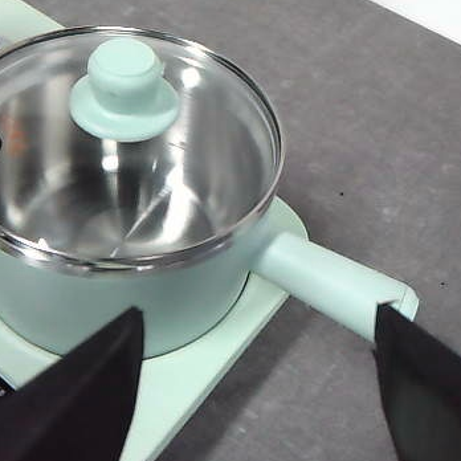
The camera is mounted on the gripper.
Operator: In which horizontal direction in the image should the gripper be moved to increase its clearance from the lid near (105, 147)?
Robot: right
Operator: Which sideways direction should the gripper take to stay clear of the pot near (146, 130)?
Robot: right
